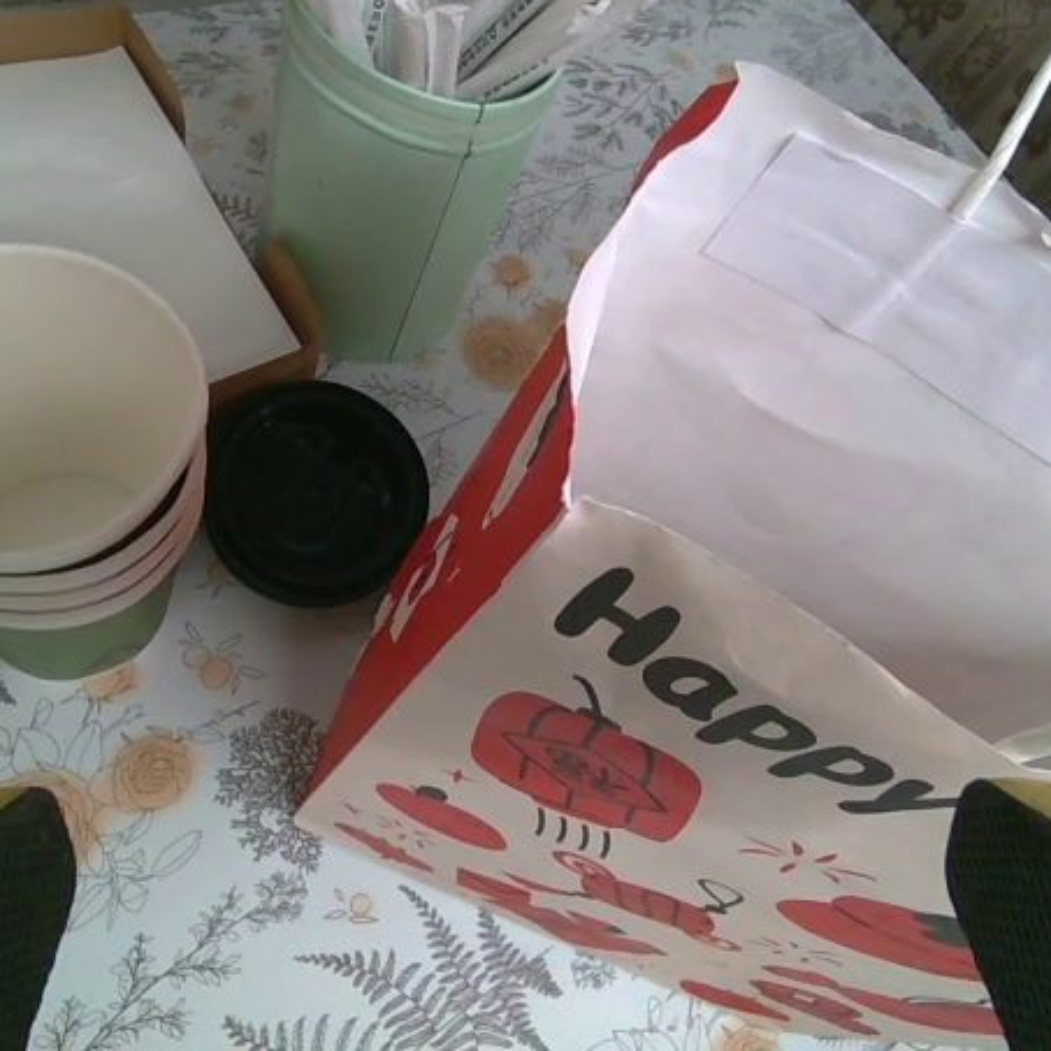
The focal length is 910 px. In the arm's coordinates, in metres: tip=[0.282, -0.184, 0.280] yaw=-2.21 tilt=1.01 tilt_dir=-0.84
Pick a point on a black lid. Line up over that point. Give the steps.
Black lid: at (321, 493)
Where the gripper would land: (280, 960)
Gap right in the image ~ -0.004 m
Gap up in the image ~ 0.173 m
Image right, in the arm's axes = (cos(yaw), sin(yaw)) = (cos(-2.21), sin(-2.21)) = (-0.597, -0.803)
Image up, in the arm's axes = (-sin(yaw), cos(yaw)) = (0.803, -0.597)
Move = gap right * image right + gap up * image up = -0.004 * (-0.597, -0.803) + 0.173 * (0.803, -0.597) = (0.141, -0.100) m
New position = tip + move = (0.282, -0.184) + (0.141, -0.100) = (0.423, -0.284) m
Distance to move = sqrt(0.141**2 + (-0.100)**2) = 0.173 m
Lined up before the move (within 0.02 m)? 0.173 >= 0.02, so no
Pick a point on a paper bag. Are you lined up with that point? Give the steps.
Paper bag: at (871, 414)
Where the gripper would land: (280, 960)
Gap right in the image ~ 0.122 m
Gap up in the image ~ 0.119 m
Image right, in the arm's axes = (cos(yaw), sin(yaw)) = (cos(-2.21), sin(-2.21)) = (-0.597, -0.803)
Image up, in the arm's axes = (-sin(yaw), cos(yaw)) = (0.803, -0.597)
Move = gap right * image right + gap up * image up = 0.122 * (-0.597, -0.803) + 0.119 * (0.803, -0.597) = (0.023, -0.169) m
New position = tip + move = (0.282, -0.184) + (0.023, -0.169) = (0.305, -0.353) m
Distance to move = sqrt(0.023**2 + (-0.169)**2) = 0.171 m
Lined up (within 0.02 m)? 0.171 >= 0.02, so no
